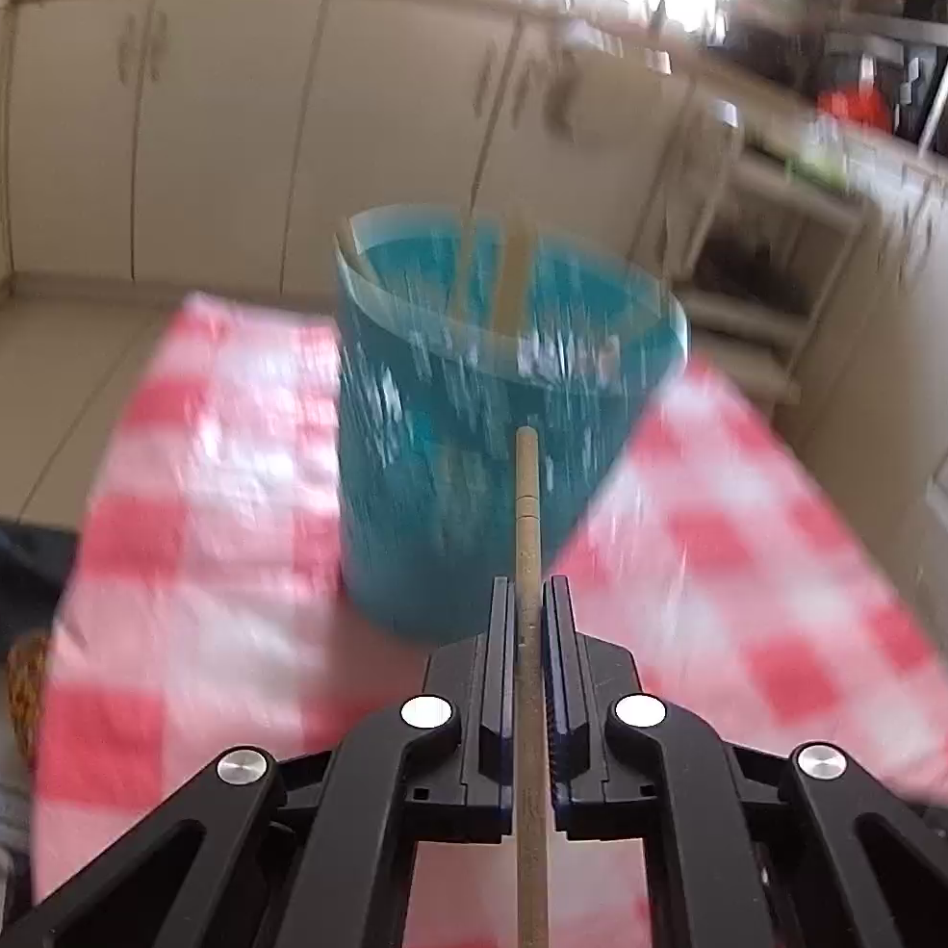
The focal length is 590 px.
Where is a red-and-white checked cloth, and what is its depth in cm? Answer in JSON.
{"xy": [210, 628], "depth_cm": 22.9}
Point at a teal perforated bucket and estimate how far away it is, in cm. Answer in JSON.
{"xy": [439, 395], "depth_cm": 17.6}
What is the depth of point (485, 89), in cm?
100.4
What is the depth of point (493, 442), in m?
0.183
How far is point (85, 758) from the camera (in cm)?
15.8
